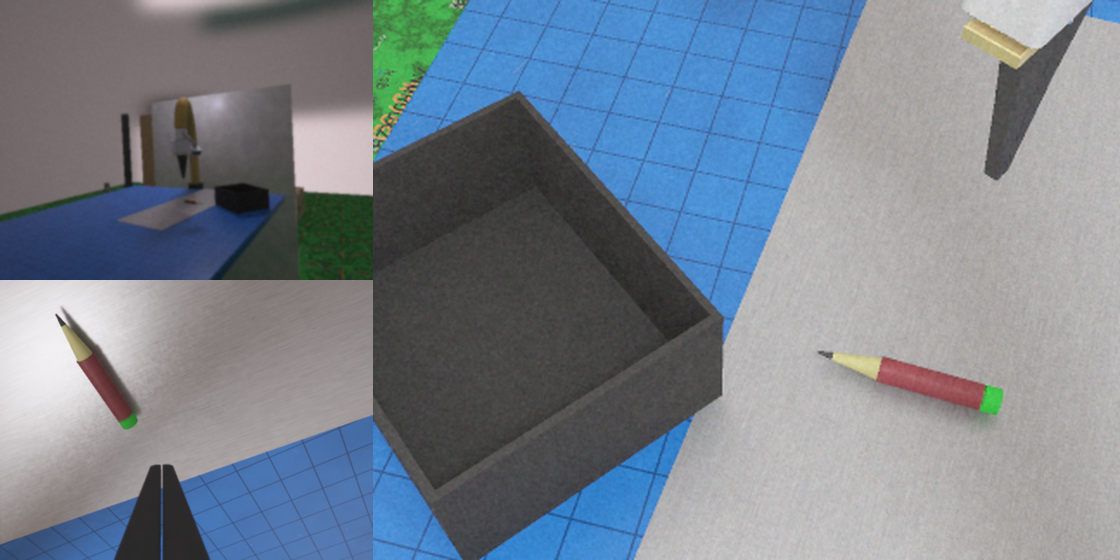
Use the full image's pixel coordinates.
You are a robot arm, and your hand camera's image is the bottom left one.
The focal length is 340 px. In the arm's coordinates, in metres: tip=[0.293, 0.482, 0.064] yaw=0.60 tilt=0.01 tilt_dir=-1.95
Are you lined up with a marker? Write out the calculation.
Marker: at (99, 378)
Going straight down, the gripper lands at: (163, 358)
Gap right in the image ≈ -0.044 m
Gap up in the image ≈ -0.008 m
Image right, in the arm's axes = (cos(yaw), sin(yaw)) = (cos(0.60), sin(0.60)) = (0.825, 0.565)
Image up, in the arm's axes = (-sin(yaw), cos(yaw)) = (-0.565, 0.825)
Move = gap right * image right + gap up * image up = -0.044 * (0.825, 0.565) + (-0.008) * (-0.565, 0.825) = (-0.032, -0.031) m
Goal = tip + move = (0.293, 0.482) + (-0.032, -0.031) = (0.261, 0.451) m
Distance to move = sqrt((-0.032)^2 + (-0.031)^2) = 0.045 m
Lined up (within 0.02 m)? 0.045 >= 0.02, so no
